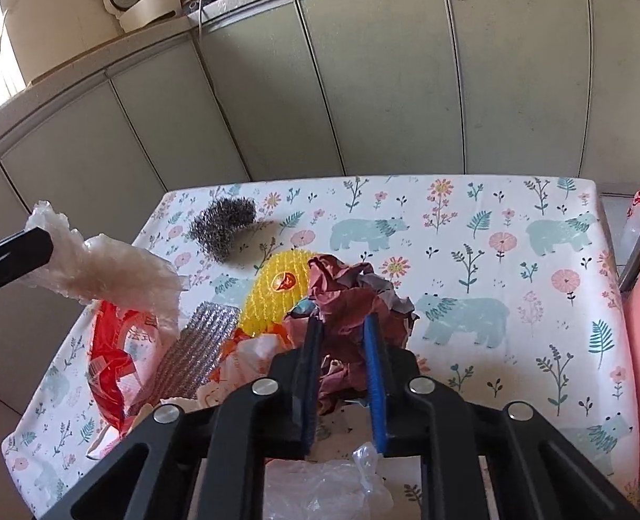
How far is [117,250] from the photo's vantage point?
0.15m

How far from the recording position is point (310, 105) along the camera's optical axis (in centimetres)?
91.5

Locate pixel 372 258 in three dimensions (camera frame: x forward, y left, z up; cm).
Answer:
(25.4, -4.1, 0.1)

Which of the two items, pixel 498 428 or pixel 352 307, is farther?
pixel 352 307

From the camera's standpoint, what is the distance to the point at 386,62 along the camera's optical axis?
747 millimetres

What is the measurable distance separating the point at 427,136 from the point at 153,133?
793 mm

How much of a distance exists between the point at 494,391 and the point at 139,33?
40.30 inches

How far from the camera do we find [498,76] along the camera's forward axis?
66.1 centimetres

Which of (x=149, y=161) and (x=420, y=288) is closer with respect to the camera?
(x=420, y=288)

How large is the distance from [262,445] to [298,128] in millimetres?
1036

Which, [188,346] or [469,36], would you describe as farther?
[469,36]

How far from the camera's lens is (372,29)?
68.6 centimetres

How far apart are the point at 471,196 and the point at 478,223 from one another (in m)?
0.03

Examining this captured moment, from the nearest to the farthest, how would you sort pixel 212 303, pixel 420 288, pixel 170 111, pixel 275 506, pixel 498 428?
pixel 498 428
pixel 275 506
pixel 420 288
pixel 212 303
pixel 170 111

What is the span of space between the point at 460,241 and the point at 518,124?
0.77m

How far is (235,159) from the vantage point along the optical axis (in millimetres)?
1118

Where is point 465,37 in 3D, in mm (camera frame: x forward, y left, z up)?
(619, -361, 562)

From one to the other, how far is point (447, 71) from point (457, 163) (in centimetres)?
30.3

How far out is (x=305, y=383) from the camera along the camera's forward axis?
0.08m

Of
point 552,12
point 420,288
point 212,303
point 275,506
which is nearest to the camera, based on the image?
point 275,506

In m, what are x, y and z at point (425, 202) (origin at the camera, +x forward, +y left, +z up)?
(0.272, -0.093, 0.050)

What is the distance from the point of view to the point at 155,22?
0.70m

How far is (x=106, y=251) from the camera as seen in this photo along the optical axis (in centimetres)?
14.8
